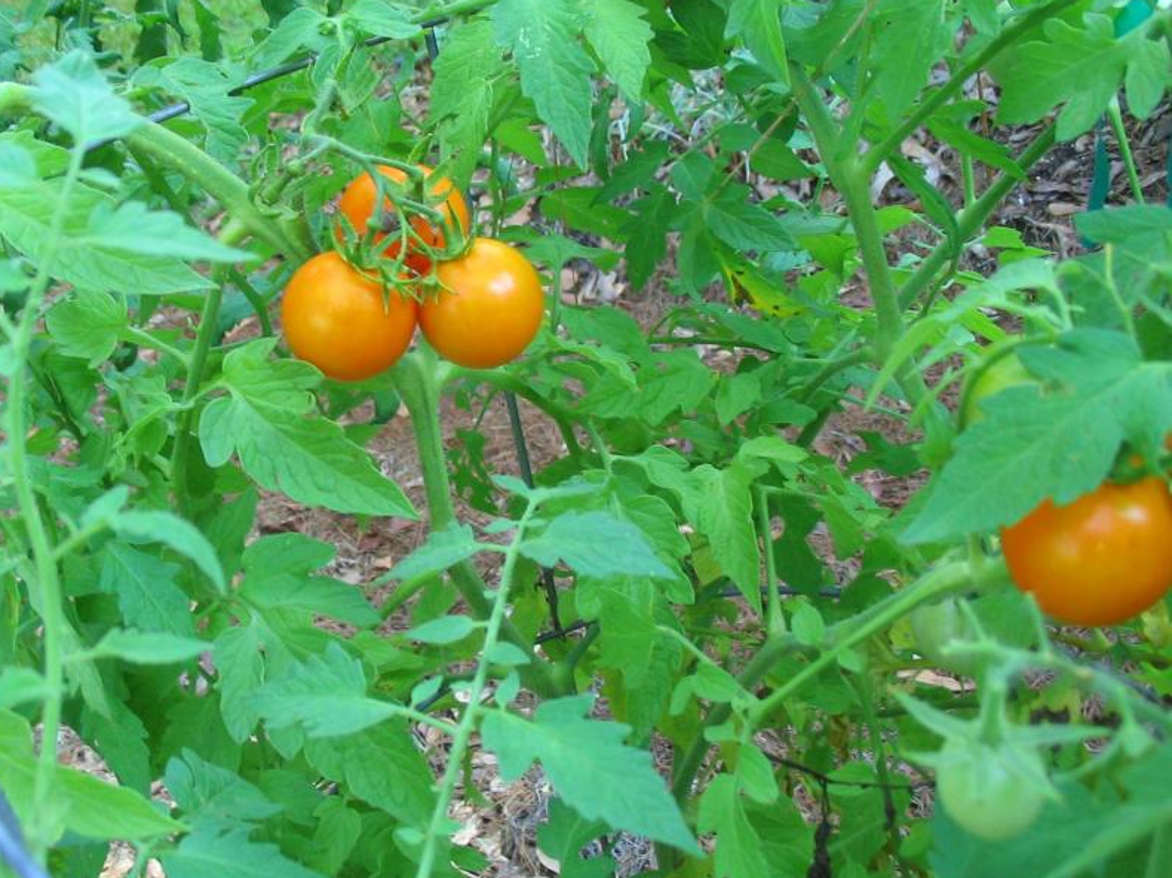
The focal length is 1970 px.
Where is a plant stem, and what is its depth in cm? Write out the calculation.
Position in the image: (31, 504)
Edges: (43, 807), (73, 149)
Size in the image = √((73 − 43)² + (807 − 149)²) = 659 px
True size ≈ 19.3 cm
Depth = focal length × true size / size in the image = 1970 × 19.3 / 659 = 57.7 cm
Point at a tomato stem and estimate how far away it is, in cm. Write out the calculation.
Position in the image: (439, 496)
Edges: (404, 359), (531, 688)
Size in the image = √((531 − 404)² + (688 − 359)²) = 353 px
True size ≈ 15.8 cm
Depth = focal length × true size / size in the image = 1970 × 15.8 / 353 = 88.2 cm
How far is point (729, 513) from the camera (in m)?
0.82
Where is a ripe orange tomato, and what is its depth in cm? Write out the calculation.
Position in the image: (344, 319)
Edges: (287, 285), (404, 353)
Size in the image = √((404 − 287)² + (353 − 285)²) = 135 px
True size ≈ 5.4 cm
Depth = focal length × true size / size in the image = 1970 × 5.4 / 135 = 78.8 cm
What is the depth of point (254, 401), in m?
0.77
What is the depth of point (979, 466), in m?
0.59
